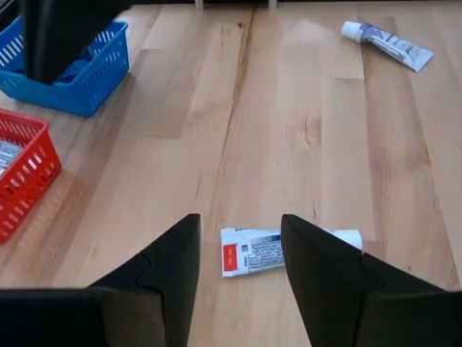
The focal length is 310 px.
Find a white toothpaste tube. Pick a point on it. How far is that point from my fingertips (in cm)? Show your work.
Where the fingertips would meet: pixel (243, 231), depth: about 11.0 cm
White toothpaste tube: pixel (411, 54), depth: about 34.3 cm
Ahead = object depth - fingertip depth = 34.3 - 11.0 = 23.3 cm
Right of the fingertips: about 20.9 cm
Down from the fingertips: about -15.5 cm
Straight-line distance = sqrt(ahead^2 + right^2 + down^2) = sqrt(23.3^2 + 20.9^2 + (-15.5)^2) = 34.9 cm
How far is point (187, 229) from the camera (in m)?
0.092
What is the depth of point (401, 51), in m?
0.344
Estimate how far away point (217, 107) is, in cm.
33.8
